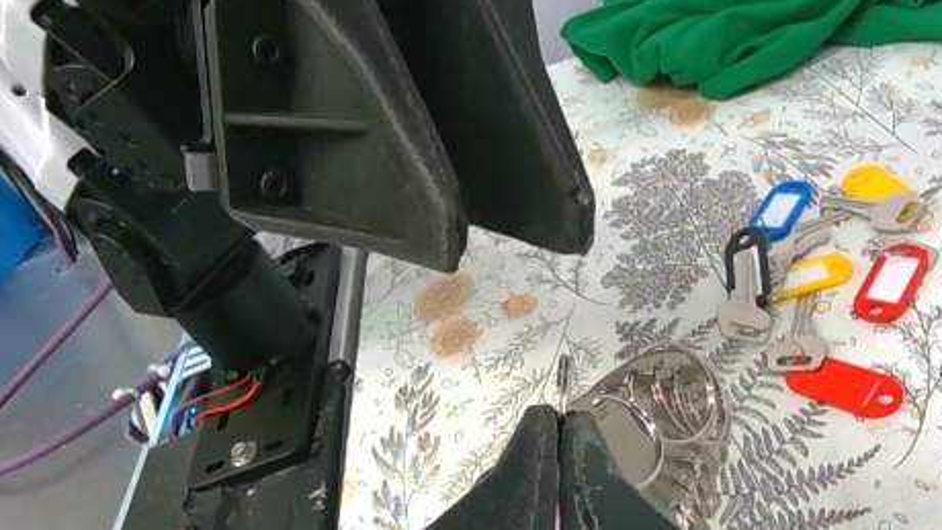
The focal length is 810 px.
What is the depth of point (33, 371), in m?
0.578
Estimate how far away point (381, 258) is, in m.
0.527
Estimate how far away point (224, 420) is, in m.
0.444
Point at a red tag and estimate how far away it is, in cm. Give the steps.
Location: (865, 391)
Endpoints: (807, 373), (902, 404)
Apparent size = sqrt((902 - 807)**2 + (404 - 373)**2) = 100 px
Real size ~ 3.9 cm
Depth = focal length * real size / apparent size = 810 * 3.9 / 100 = 31.6 cm
